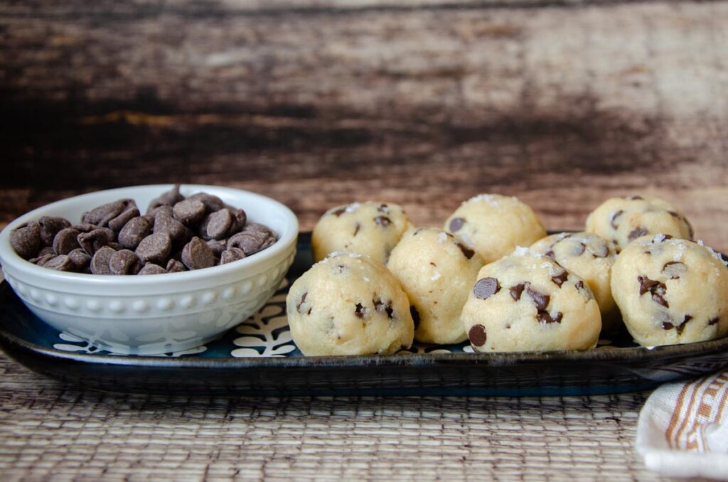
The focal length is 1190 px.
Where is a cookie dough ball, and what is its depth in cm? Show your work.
Pixel: (529, 307)
Endpoints: (465, 303), (598, 313)
Size in pixels = √((598 - 465)² + (313 - 303)²) = 133 px
Actual size ≈ 4.1 cm
Distance = focal length · actual size / size in pixels = 1190 · 4.1 / 133 = 36.7 cm
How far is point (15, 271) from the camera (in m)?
0.38
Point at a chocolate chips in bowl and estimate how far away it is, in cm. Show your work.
Pixel: (143, 237)
Endpoints: (12, 244), (272, 231)
Size in pixels = √((272 - 12)² + (244 - 231)²) = 260 px
Actual size ≈ 8.6 cm
Distance = focal length · actual size / size in pixels = 1190 · 8.6 / 260 = 39.4 cm
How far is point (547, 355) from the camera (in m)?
0.35
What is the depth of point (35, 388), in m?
0.38
